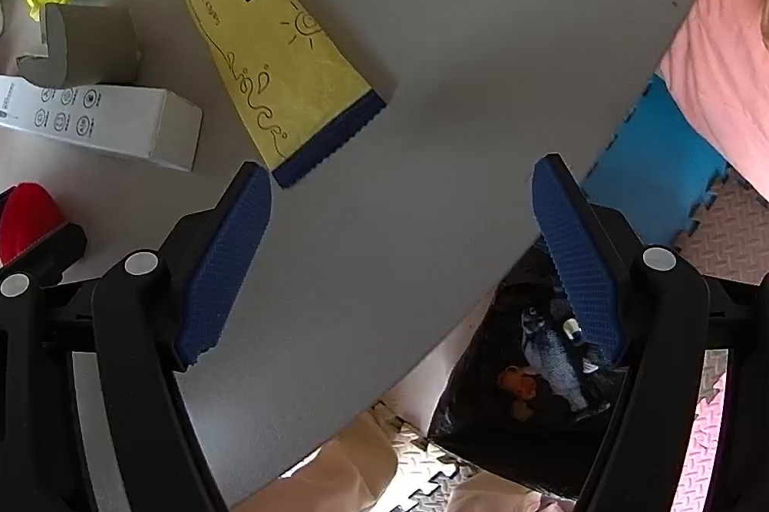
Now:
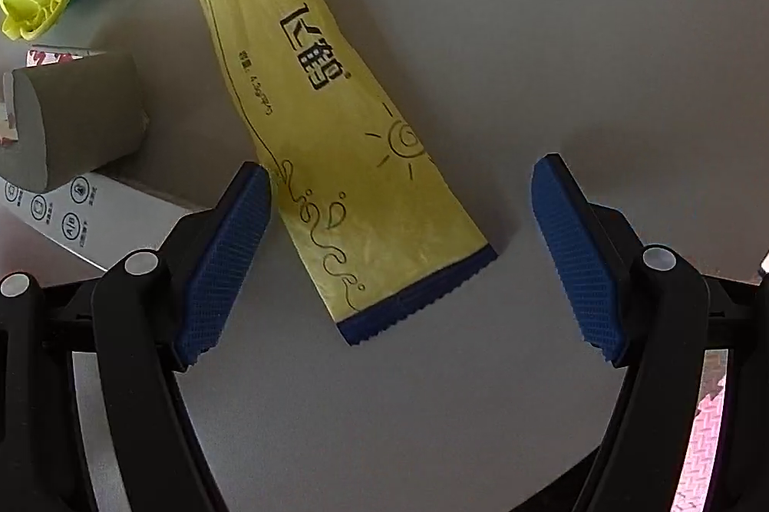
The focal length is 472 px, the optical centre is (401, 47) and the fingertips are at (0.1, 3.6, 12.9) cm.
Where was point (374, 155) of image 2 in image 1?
[286, 36]
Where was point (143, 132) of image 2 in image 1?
[138, 63]
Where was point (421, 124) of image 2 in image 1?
[324, 17]
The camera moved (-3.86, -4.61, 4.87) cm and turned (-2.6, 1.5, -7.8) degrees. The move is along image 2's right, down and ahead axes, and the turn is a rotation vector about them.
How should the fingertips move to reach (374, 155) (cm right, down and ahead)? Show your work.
Match in image 1: (286, 36)
Lens distortion: small
With the camera's turn undone = (286, 36) rotated by (2.6, -1.5, 7.8) degrees = (277, -2)
Parallax in y = -2 - 155 = -157 px
Pixels from centre = -2 - 47 = -49 px
Depth = (focal length * move down - pixels from centre * move ahead) / parallax = (472 * (-4.61) - (-49) * 4.87) / (-157) = (-2175.92 - (-238.63)) / (-157) = -1937.29 / (-157) = 12.3 cm
Right of the camera = (x - centre x) * depth / focal length = (374 - 401) * 12.3 / 472 = -0.7 cm
Down from the camera = (y - centre y) * depth / focal length = (155 - 47) * 12.3 / 472 = 2.8 cm
From the fingertips = (right, down, depth) - fingertips = (-0.7, 2.8, 12.3) - (0.1, 3.6, 12.9) = (-0.8, -0.8, -0.6) cm
If I closed now, would that point be between the fingertips? yes
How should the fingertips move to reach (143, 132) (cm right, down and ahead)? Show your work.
Match in image 1: (138, 63)
Lens distortion: too large to triangulate
Depth ~ 13.7 cm
Right of the camera ~ -8.5 cm
Down from the camera ~ 2.8 cm
From the fingertips = (right, down, depth) - fingertips = (-8.5, 2.8, 13.7) - (0.1, 3.6, 12.9) = (-8.6, -0.8, 0.8) cm
If I closed now, would that point be between the fingertips? no
